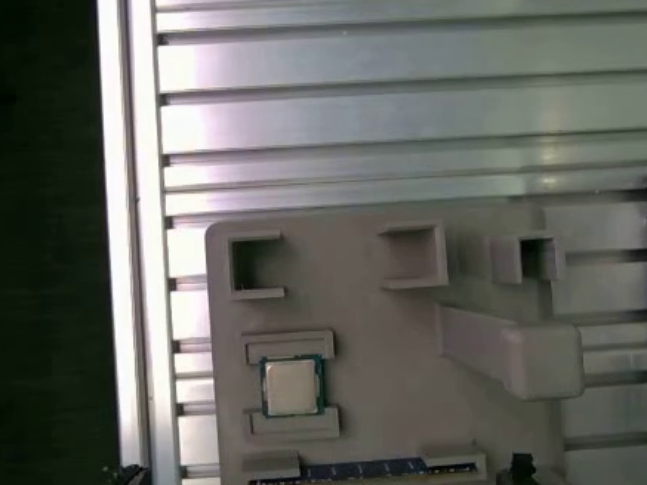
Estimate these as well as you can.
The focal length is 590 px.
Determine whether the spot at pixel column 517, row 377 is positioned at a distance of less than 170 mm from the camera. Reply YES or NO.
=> NO
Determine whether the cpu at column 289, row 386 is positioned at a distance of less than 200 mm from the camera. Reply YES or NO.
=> NO
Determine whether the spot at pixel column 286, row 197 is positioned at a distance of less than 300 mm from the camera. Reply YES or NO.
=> NO
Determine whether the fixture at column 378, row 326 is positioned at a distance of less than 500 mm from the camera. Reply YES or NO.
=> YES
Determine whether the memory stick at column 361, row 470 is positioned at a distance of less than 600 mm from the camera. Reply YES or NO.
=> YES
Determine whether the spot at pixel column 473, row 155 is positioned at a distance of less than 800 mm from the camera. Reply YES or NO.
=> YES
